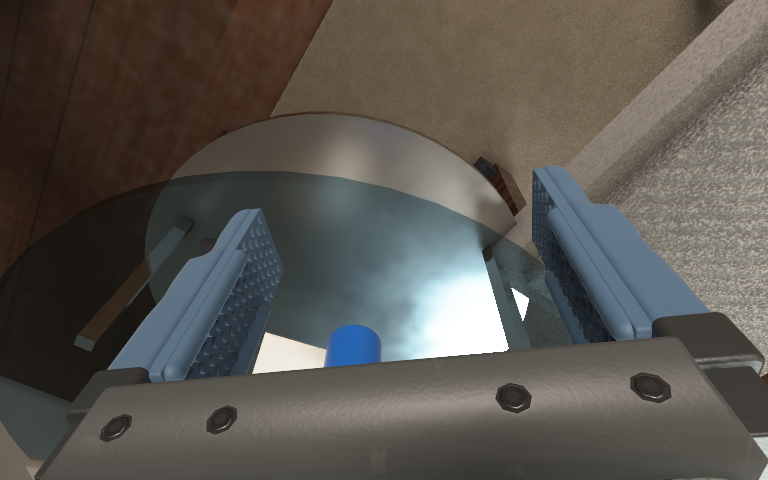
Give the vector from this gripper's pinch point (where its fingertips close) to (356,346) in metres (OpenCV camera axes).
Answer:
(-0.036, 0.125, 0.317)

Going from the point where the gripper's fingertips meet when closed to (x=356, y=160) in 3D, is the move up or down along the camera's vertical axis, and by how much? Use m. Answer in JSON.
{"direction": "up", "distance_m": 0.140}

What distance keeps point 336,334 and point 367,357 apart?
2.09 inches

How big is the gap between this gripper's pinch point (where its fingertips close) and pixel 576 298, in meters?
0.067

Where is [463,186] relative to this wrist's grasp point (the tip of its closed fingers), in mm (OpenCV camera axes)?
(145, -95, 643)

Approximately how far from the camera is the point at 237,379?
0.070 meters

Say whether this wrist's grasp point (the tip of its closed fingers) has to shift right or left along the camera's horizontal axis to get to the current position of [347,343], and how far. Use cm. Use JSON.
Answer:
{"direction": "left", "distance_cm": 4.6}

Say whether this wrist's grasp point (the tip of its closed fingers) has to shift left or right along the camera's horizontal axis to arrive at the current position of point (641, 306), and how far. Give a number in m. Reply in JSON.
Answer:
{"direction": "right", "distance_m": 0.045}

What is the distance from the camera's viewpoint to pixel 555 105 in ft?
3.460

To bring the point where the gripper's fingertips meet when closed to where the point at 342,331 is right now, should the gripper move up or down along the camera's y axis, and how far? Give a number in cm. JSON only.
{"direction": "down", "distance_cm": 11.4}

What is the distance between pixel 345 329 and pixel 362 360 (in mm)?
52

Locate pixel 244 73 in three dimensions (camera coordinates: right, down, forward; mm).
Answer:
(-349, -416, 1054)

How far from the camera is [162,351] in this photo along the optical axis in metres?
0.095

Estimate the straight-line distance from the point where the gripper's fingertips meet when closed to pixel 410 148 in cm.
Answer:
62.9

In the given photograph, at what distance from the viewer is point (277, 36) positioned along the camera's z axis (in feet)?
3.297

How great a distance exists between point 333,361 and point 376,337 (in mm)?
66

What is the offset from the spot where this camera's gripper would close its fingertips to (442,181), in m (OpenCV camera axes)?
(0.105, -0.104, 0.639)

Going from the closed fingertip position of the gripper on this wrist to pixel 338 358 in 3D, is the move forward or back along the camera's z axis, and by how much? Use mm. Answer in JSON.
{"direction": "forward", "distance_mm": 305}

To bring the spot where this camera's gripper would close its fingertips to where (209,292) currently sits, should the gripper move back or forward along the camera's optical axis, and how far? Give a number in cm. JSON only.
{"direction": "back", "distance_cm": 4.1}

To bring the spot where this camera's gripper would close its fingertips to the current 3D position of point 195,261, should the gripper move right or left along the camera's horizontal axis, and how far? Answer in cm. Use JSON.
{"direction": "left", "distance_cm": 6.1}
